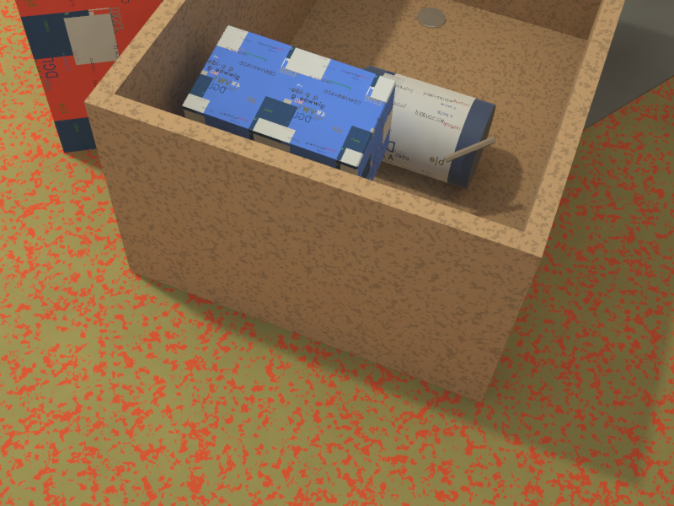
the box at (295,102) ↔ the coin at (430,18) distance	28.9 centimeters
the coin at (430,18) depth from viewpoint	78.4 centimeters
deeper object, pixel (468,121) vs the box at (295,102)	pixel (468,121)
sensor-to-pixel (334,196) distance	46.8 centimeters
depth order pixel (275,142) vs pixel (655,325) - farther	pixel (655,325)
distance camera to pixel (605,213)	67.8 centimeters
